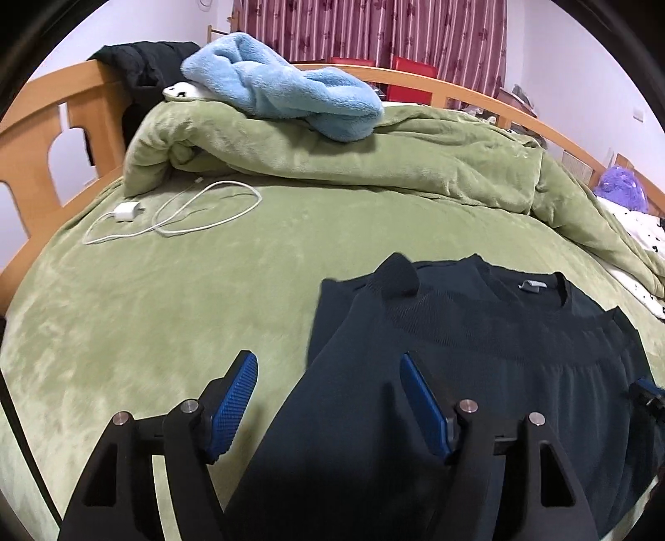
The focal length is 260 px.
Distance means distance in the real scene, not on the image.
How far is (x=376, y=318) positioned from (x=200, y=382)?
0.465 ft

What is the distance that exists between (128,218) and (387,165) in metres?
0.471

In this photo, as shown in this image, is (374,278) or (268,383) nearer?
(268,383)

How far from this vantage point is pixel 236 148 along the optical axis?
1.184 feet

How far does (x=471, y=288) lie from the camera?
0.781 feet

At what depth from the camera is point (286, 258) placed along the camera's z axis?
10.88 inches

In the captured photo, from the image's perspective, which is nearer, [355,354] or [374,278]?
[355,354]

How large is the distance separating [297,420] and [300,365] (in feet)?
0.205

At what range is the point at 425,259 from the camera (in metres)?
0.290

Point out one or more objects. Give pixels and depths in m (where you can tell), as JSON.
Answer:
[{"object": "green bed cover", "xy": [166, 312], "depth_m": 0.212}, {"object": "dark navy sweater", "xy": [478, 375], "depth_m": 0.160}, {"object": "bunched green duvet", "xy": [374, 166], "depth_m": 0.393}, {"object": "white charger cable", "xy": [174, 212]}, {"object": "light blue towel", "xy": [283, 91], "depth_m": 0.314}]

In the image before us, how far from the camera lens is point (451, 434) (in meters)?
0.065

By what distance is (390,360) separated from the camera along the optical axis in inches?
6.42

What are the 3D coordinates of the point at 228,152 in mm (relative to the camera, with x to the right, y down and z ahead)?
(-169, -232, 364)

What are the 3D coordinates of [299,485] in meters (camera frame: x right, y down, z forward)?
(-0.015, 0.098, 0.100)

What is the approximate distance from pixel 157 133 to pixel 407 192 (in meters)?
0.463

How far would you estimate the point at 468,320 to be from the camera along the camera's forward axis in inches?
7.98

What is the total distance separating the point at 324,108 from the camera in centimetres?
33.0

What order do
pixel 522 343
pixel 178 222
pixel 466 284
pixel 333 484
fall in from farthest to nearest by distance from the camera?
pixel 178 222 → pixel 466 284 → pixel 522 343 → pixel 333 484
